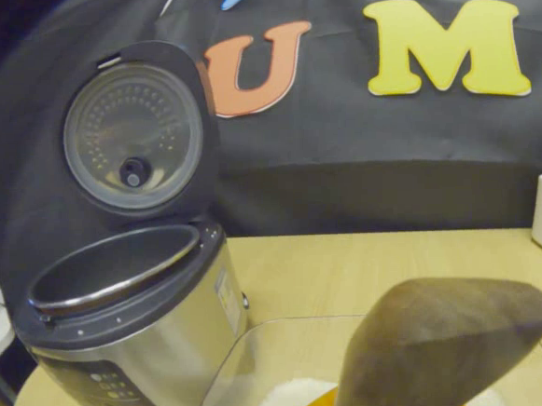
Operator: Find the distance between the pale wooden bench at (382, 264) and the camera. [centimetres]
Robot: ~48cm
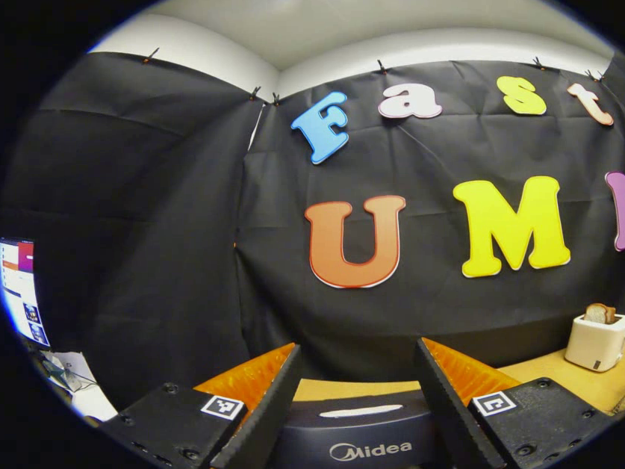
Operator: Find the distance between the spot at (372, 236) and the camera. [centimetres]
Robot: ~66cm
